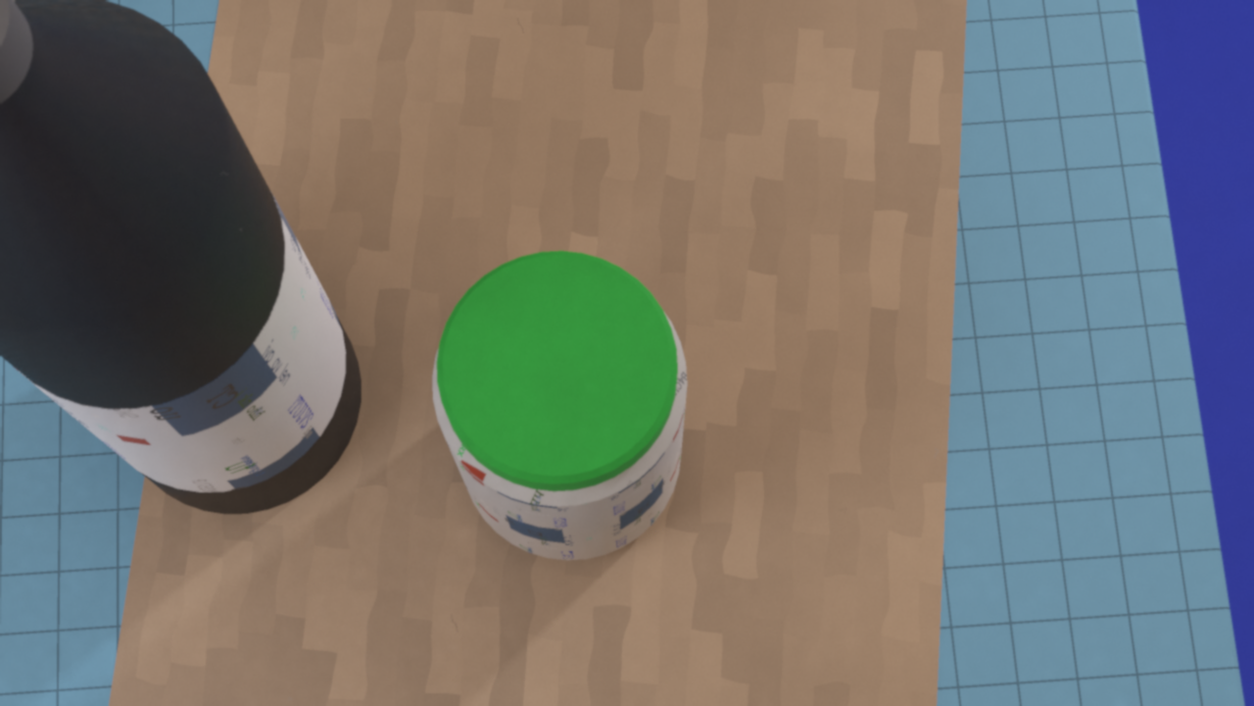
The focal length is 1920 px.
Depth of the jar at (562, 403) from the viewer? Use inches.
22.3
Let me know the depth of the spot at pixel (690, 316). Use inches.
27.7
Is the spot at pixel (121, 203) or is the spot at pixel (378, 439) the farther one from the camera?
spot at pixel (378, 439)
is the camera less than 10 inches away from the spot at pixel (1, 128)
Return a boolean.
false
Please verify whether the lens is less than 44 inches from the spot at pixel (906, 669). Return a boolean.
true
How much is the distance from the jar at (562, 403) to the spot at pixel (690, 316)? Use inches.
5.7
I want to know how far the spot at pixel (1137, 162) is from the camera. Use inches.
28.2
